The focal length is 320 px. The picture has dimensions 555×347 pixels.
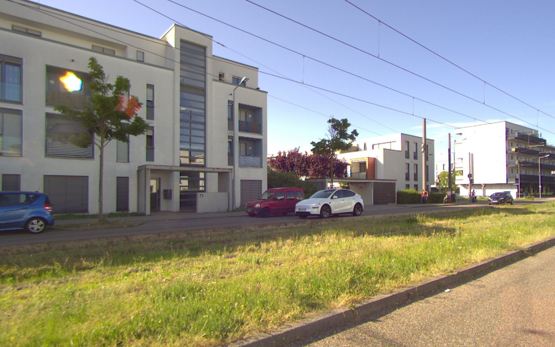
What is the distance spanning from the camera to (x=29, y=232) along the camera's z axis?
12047 millimetres

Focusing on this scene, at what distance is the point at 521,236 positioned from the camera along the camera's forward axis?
8.26 meters

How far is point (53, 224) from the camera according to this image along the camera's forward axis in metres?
13.7

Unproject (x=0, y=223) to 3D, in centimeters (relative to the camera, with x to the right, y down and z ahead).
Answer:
(-991, 171, 1155)

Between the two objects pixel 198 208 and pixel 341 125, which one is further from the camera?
pixel 341 125

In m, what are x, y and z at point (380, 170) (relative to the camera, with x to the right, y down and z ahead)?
(13.05, -0.33, 41.10)

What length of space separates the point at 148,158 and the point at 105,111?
8860 mm

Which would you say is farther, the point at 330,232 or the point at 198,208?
the point at 198,208

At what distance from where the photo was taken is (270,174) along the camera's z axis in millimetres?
31152

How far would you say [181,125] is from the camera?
79.7ft

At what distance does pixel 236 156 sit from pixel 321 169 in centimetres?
1572

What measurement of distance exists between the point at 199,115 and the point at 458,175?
7338 cm

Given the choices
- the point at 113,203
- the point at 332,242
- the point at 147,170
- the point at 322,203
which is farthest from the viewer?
the point at 113,203

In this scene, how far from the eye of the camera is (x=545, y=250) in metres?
7.33

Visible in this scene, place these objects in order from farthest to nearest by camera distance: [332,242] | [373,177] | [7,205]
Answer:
[373,177], [7,205], [332,242]

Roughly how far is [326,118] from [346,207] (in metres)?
7.01

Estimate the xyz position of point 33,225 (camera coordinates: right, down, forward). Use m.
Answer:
(-9.17, 1.89, 12.14)

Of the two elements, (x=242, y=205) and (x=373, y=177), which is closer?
(x=242, y=205)

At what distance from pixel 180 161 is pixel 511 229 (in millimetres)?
20476

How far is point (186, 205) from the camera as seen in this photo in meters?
24.2

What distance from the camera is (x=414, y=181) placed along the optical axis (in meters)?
46.4

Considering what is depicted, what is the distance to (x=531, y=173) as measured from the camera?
77.8m

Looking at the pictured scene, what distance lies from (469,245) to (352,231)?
4.47m
